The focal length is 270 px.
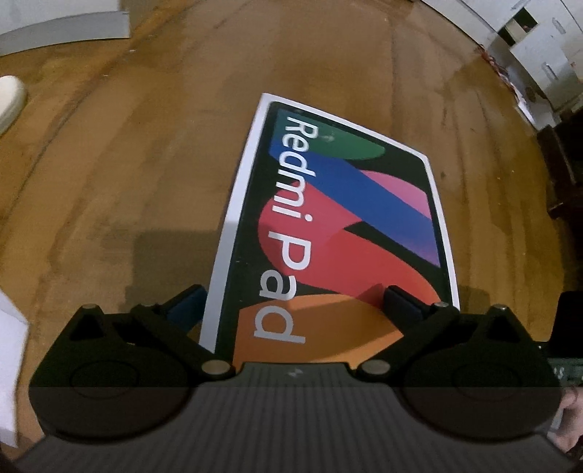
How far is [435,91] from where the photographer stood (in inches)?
15.63

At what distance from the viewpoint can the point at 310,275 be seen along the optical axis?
0.131 m

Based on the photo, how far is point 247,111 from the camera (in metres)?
0.245

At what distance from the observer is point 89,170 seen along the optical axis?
6.96 inches

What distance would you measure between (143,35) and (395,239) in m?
0.364

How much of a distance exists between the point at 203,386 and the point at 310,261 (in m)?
0.090

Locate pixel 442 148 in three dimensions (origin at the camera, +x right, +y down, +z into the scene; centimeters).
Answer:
(21.0, -10.9, 33.4)

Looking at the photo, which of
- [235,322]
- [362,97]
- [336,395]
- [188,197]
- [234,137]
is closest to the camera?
[336,395]

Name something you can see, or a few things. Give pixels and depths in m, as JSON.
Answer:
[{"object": "white Redmi Pad box", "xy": [338, 226], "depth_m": 0.150}, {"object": "wooden table", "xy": [127, 181], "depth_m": 0.186}]

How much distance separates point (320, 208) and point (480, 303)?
259 mm

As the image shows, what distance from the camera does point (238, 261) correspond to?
4.95 inches

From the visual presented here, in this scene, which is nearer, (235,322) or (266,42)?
(235,322)

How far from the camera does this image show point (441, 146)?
33.6 centimetres

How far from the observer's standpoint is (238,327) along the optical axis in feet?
0.357

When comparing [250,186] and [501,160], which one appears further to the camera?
[501,160]

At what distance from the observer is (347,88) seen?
30.8 centimetres

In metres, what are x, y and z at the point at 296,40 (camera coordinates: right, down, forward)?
(0.002, -0.257, 0.317)

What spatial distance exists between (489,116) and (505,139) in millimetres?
65
